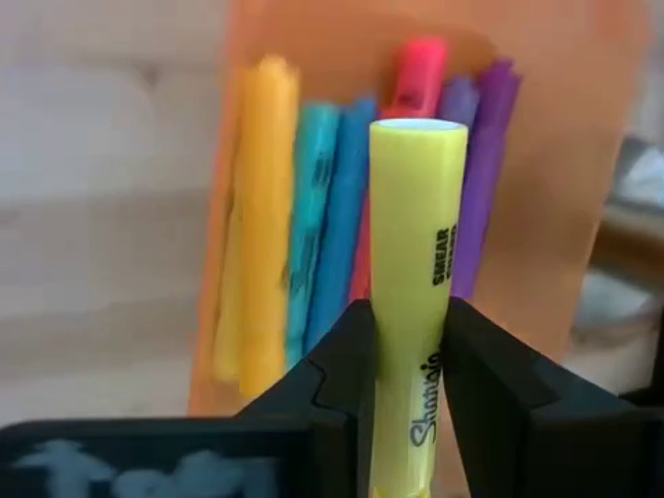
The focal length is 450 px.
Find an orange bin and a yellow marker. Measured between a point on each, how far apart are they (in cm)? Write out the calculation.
Orange bin: at (573, 42), depth ≈ 20.5 cm
Yellow marker: at (271, 82), depth ≈ 14.8 cm
Gap across the image ≈ 13.1 cm
Depth gap = 20.5 - 14.8 = 5.7 cm
Distance = sqrt(gap across the image^2 + depth gap^2) = sqrt(13.1^2 + 5.7^2) = 14.3 cm
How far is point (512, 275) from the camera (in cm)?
22.7
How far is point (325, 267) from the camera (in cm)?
17.3
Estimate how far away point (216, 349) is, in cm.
17.7
